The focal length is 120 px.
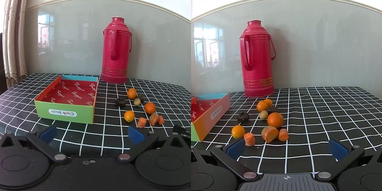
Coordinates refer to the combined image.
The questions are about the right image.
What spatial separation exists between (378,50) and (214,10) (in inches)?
41.14

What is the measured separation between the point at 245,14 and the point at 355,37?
631 mm

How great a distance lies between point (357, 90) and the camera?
0.600m

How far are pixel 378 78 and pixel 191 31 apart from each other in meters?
1.278

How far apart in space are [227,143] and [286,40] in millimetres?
563

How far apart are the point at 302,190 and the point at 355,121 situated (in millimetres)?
330

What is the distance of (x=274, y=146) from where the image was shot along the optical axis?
9.60 inches

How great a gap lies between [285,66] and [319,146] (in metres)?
0.506

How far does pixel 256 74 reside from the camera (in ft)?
1.743

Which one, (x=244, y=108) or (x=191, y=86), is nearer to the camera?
(x=244, y=108)

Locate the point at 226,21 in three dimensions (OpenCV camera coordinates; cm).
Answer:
(-34.4, -44.1, 59.0)

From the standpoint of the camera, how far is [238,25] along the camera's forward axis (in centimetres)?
60.0

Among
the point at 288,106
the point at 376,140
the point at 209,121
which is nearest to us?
the point at 376,140

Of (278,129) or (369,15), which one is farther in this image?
(369,15)

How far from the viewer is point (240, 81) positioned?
68.9 centimetres

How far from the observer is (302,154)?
218 millimetres

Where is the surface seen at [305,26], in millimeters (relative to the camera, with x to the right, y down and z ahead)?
(101, -373, 601)

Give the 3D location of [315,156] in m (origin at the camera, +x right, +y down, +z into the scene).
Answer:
(0.053, 0.110, 0.207)

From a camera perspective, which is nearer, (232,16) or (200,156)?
(200,156)

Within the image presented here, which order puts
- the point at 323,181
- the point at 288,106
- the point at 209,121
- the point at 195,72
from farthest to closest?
the point at 195,72 > the point at 288,106 > the point at 209,121 > the point at 323,181

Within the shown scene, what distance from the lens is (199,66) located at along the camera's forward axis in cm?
66.1

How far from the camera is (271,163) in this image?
7.77 inches

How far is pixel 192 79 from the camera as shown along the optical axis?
0.683m
